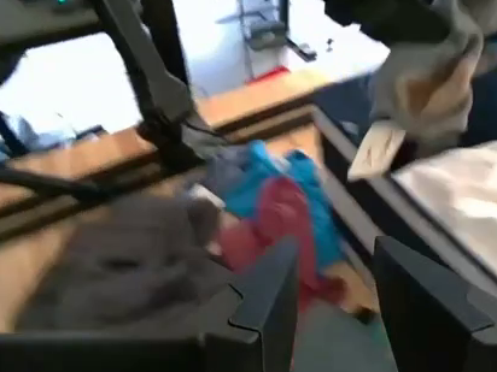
State which way the pale tag @ (373, 152) must move sideways for it to be horizontally centred in the photo. left
Which vertical direction in the frame moves the gripper away from the sock @ (439, 63)? down
Spatially speaking, is the gripper on the right-hand side of the sock @ (439, 63)? Write 1 for yes and 0 for no. 0
If someone slid the pale tag @ (373, 152) over to the sock @ (439, 63), would it travel up or down in the frame? up
